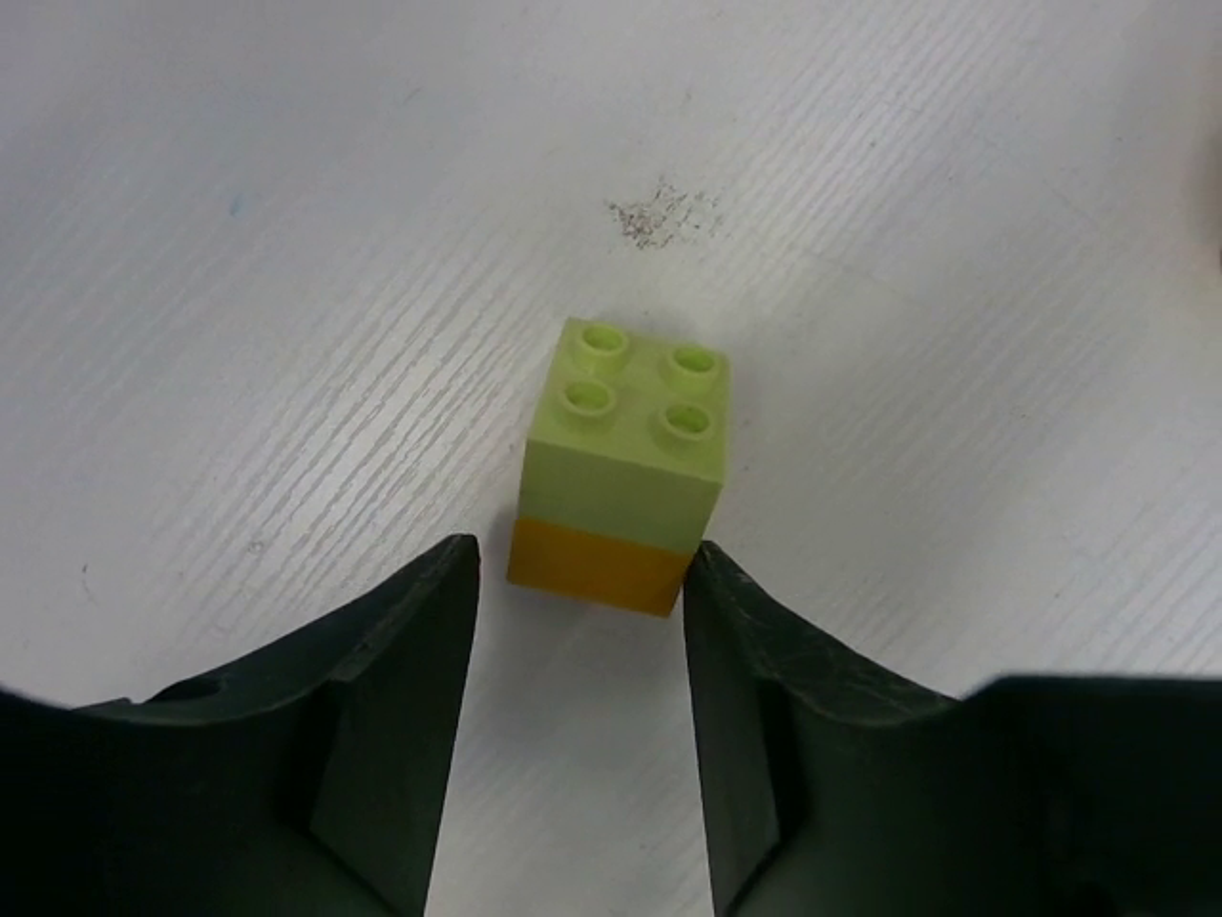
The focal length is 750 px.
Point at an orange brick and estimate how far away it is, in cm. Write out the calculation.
Location: (558, 558)
Edges: (511, 548), (681, 587)
Size in the image = √((681 − 511)² + (587 − 548)²) = 174 px
Real size ≈ 3.1 cm
Distance = focal length × real size / size in the image = 750 × 3.1 / 174 = 13.4 cm
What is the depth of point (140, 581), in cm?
16.4
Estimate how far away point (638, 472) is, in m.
0.115
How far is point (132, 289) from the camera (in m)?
0.159
